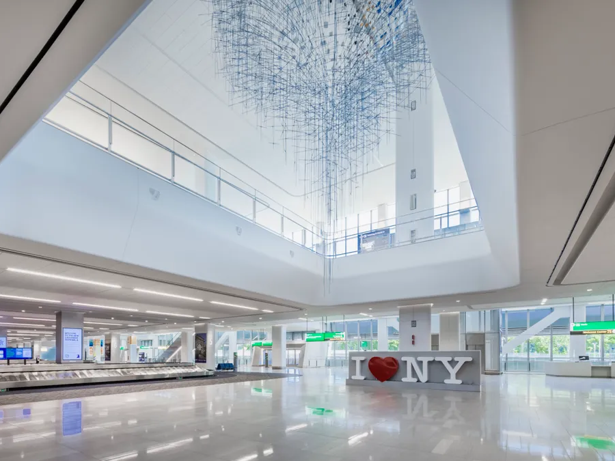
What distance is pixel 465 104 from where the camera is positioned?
5091 mm

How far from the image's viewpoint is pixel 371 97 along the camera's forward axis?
8.49m

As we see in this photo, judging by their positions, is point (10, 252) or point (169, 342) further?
point (169, 342)

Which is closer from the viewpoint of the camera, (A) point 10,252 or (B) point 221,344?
(A) point 10,252

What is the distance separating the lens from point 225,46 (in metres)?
7.09

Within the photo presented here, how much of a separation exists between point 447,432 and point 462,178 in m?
19.7

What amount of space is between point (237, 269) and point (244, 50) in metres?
8.18

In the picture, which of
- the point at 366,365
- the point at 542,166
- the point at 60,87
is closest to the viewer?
the point at 60,87

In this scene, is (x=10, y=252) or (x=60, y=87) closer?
(x=60, y=87)

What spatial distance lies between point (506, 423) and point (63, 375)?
15.9 m

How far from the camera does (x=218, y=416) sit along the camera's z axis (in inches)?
327

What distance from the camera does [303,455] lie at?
529 cm

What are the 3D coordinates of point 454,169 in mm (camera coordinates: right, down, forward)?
(7582, -3167, 23691)

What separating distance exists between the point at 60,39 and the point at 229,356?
50691mm

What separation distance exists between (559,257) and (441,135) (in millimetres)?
10303

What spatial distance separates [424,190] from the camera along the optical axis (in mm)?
18424

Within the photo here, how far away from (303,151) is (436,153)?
28.8 ft

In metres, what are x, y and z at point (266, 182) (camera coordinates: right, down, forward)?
(-2.14, -2.51, 22.92)

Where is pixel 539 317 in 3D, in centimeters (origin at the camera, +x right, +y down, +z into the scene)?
(1585, 601, 3163)

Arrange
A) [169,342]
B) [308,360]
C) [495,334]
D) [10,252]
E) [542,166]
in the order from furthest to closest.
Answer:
[169,342]
[308,360]
[495,334]
[10,252]
[542,166]

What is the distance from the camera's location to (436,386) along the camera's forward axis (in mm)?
15584

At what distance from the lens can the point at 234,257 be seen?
14323 millimetres

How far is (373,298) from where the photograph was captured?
729 inches
